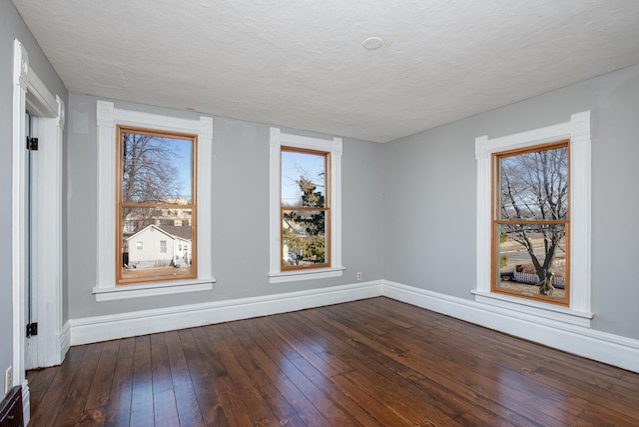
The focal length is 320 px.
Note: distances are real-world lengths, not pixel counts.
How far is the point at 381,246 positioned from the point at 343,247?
805 millimetres

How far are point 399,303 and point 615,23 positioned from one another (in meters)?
3.98

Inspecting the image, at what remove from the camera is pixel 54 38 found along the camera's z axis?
2373 mm

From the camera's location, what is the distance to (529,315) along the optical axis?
350 centimetres

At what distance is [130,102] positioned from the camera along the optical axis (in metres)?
3.62

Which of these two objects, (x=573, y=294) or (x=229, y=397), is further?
(x=573, y=294)

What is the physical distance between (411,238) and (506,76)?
2.64 metres

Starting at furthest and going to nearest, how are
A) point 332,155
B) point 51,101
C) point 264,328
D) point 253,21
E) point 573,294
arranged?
point 332,155, point 264,328, point 573,294, point 51,101, point 253,21

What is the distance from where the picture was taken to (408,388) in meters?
2.50

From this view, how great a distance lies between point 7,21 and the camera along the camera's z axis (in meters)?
1.89

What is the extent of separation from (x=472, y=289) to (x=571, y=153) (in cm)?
190

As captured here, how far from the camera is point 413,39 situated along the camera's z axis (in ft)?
7.80

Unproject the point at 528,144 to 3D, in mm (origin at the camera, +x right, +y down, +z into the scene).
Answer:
(2319, -764, 3537)

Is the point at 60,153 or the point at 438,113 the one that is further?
the point at 438,113

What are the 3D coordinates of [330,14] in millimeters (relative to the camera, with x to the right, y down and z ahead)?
(75, -1306, 2098)

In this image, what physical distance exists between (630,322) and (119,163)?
17.3ft

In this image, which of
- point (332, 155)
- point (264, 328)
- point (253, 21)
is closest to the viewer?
point (253, 21)

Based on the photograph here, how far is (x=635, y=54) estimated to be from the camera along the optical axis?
8.48ft

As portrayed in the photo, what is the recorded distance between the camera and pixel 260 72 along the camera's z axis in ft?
9.55

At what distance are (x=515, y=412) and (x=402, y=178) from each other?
11.6 ft

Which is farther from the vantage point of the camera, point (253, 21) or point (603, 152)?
point (603, 152)

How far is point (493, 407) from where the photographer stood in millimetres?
2242

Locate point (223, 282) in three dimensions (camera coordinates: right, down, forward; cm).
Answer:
(-125, 89, 412)
